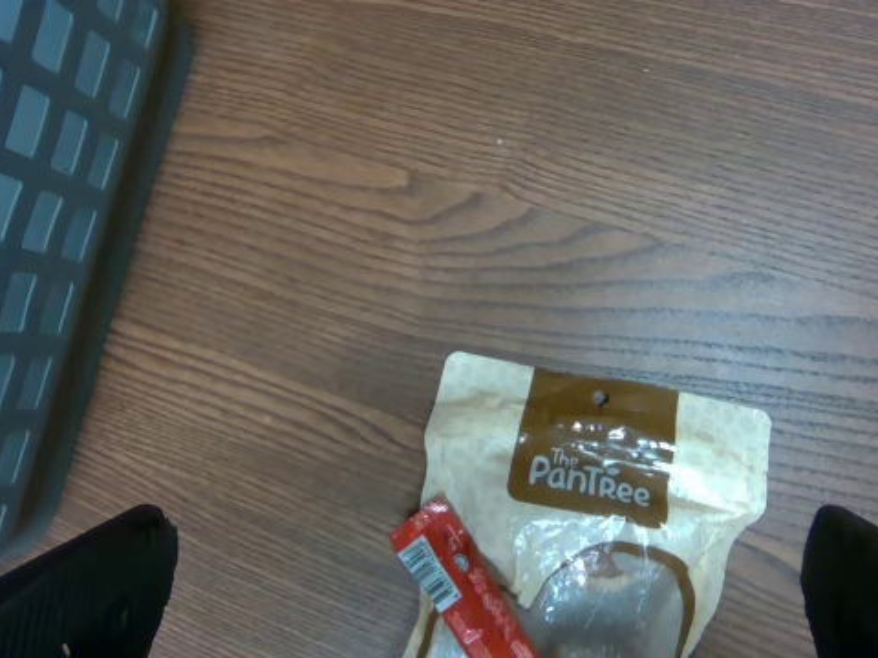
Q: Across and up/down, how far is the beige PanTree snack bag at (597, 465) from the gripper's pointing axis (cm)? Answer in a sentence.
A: The in-plane displacement from the gripper axis to the beige PanTree snack bag at (597, 465) amounts to 5.5 cm to the right and 10.6 cm down.
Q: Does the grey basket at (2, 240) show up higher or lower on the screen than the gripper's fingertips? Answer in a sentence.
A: The grey basket at (2, 240) is higher in the picture.
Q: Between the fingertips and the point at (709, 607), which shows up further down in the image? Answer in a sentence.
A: In the image, the point at (709, 607) appears further down.
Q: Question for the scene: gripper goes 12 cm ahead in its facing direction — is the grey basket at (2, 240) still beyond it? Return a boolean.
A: True
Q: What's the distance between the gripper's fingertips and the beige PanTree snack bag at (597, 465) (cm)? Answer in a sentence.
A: The beige PanTree snack bag at (597, 465) is located 19.2 cm from the end effector's fingertips.
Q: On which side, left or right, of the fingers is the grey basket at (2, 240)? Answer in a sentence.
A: Measured against the claw, the grey basket at (2, 240) lies left.
